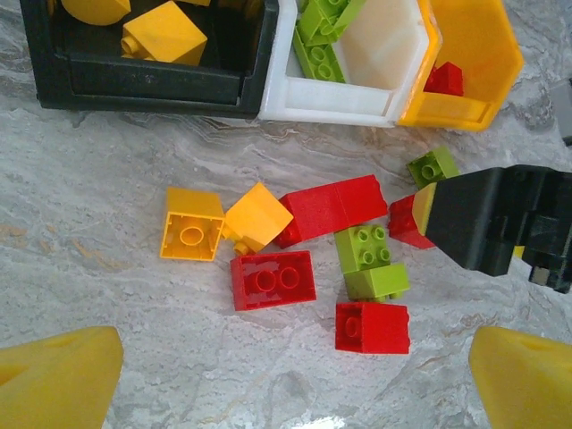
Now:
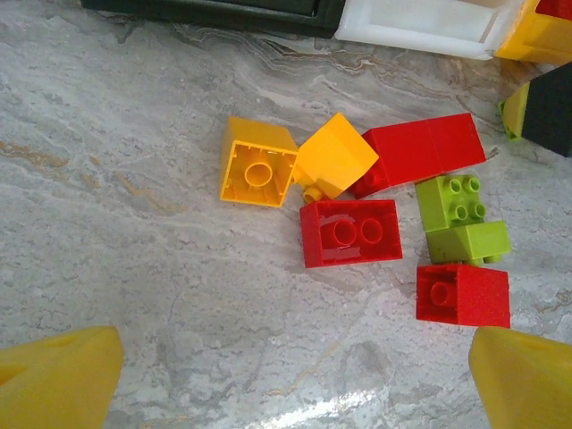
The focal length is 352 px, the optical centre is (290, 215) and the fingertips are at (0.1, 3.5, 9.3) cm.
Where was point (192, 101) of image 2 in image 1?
[137, 173]
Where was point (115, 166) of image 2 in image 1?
[69, 232]
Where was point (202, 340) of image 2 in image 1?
[144, 379]
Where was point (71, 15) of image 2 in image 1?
[32, 106]
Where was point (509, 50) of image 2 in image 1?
[407, 120]
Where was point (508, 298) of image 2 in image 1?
[406, 328]
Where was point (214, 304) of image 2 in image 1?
[154, 346]
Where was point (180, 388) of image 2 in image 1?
[124, 421]
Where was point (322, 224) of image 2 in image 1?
[246, 275]
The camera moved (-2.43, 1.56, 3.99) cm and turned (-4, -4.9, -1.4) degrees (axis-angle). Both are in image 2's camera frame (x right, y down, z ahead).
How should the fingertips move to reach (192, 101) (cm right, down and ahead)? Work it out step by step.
In image 1: (137, 173)
Lens distortion: small
With the camera's turn undone = (137, 173) rotated by (4, 4.9, 1.4) degrees = (171, 146)
Shift in y = 146 - 101 = 45 px
Pixels from centre = 146 - 215 = -69 px
Depth = (focal length × move down - pixels from centre × move ahead) / shift = (352 × 1.56 - (-69) × 3.99) / 45 = (549.12 - (-275.31)) / 45 = 824.43 / 45 = 18.3 cm
Right of the camera = (x - centre x) × depth / focal length = (192 - 290) × 18.3 / 352 = -5.1 cm
Down from the camera = (y - centre y) × depth / focal length = (101 - 215) × 18.3 / 352 = -5.9 cm
From the fingertips = (right, down, depth) - fingertips = (-5.1, -5.9, 18.3) - (0.1, 3.5, 9.3) = (-5.2, -9.4, 9.0) cm
Between the fingers? no
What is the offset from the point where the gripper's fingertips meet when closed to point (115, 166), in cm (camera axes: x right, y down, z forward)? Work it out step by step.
In image 1: (69, 232)
Lens distortion: small
With the camera's turn undone = (69, 232) rotated by (4, 4.9, 1.4) degrees = (109, 202)
Shift in y = 202 - 166 = 36 px
Pixels from centre = 202 - 215 = -13 px
Depth = (focal length × move down - pixels from centre × move ahead) / shift = (352 × 1.56 - (-13) × 3.99) / 36 = (549.12 - (-51.87)) / 36 = 600.99 / 36 = 16.7 cm
Right of the camera = (x - centre x) × depth / focal length = (115 - 290) × 16.7 / 352 = -8.3 cm
Down from the camera = (y - centre y) × depth / focal length = (166 - 215) × 16.7 / 352 = -2.3 cm
From the fingertips = (right, down, depth) - fingertips = (-8.3, -2.3, 16.7) - (0.1, 3.5, 9.3) = (-8.4, -5.8, 7.4) cm
Between the fingers? no
